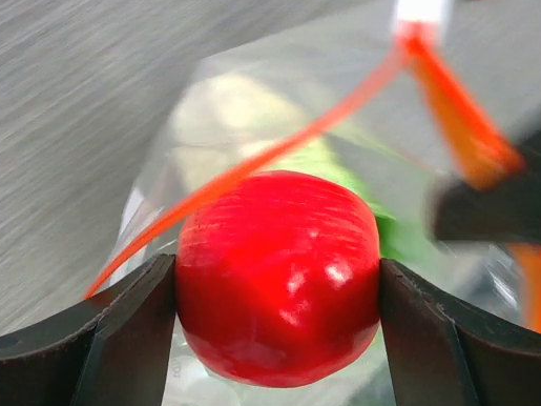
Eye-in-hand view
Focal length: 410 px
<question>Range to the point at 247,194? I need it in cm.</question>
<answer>I'd say 13.6 cm.</answer>
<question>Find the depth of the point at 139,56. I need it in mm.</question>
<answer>Somewhere near 316 mm.</answer>
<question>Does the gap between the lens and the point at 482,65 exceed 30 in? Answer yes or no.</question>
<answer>no</answer>
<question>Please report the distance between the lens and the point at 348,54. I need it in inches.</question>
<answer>I'd estimate 14.2 in.</answer>
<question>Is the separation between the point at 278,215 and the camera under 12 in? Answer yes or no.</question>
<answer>yes</answer>
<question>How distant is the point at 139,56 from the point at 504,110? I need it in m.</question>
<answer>The distance is about 0.343 m.</answer>
